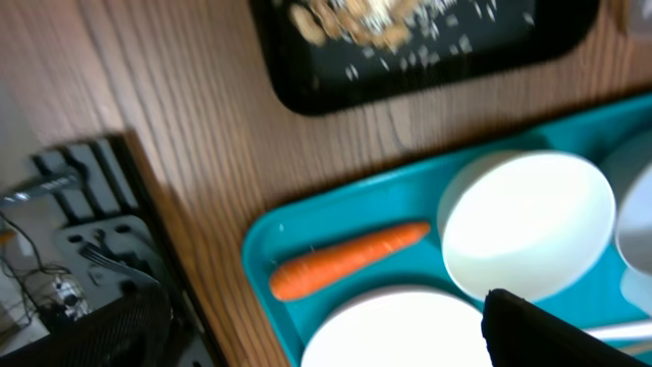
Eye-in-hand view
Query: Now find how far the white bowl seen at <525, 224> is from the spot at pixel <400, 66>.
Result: Around 16.9 cm.
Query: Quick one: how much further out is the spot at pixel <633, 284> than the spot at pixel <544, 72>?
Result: Around 6.6 cm.
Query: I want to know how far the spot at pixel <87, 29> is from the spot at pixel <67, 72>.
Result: Around 3.3 cm.
